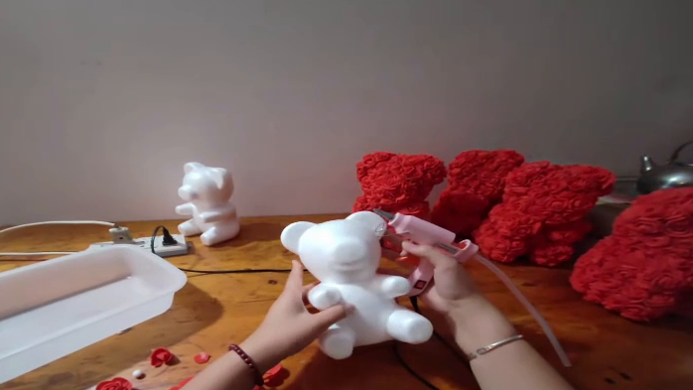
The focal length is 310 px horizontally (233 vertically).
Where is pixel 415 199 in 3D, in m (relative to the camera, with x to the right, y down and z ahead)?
(0.125, 0.014, 0.625)

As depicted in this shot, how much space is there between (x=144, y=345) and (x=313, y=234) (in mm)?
286

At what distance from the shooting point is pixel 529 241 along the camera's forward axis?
62.1 centimetres

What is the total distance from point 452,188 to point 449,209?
62 millimetres

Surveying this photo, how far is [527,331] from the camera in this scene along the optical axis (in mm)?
423

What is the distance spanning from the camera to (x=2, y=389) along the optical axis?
22.8 centimetres

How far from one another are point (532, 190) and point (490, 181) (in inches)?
4.82

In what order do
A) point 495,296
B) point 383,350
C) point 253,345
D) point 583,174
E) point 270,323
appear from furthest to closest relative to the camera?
point 583,174
point 495,296
point 383,350
point 270,323
point 253,345

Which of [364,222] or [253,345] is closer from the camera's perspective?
[253,345]

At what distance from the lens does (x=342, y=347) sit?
0.886ft

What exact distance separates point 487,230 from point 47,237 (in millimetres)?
921

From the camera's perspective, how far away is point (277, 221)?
0.786 m

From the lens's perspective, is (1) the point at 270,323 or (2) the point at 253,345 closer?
(2) the point at 253,345

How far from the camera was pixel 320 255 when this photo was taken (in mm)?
324

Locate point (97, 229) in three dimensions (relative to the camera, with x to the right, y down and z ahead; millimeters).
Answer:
(-560, 93, 639)

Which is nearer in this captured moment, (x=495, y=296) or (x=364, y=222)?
(x=364, y=222)

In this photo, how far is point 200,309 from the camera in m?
0.403

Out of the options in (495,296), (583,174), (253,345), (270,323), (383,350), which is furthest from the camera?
(583,174)

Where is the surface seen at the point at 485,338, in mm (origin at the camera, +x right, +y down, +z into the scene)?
(142, 191, 302)

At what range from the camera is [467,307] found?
320 millimetres

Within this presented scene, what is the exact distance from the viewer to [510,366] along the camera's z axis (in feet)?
0.898

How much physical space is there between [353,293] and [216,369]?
0.164 m

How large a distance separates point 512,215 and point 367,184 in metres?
0.273
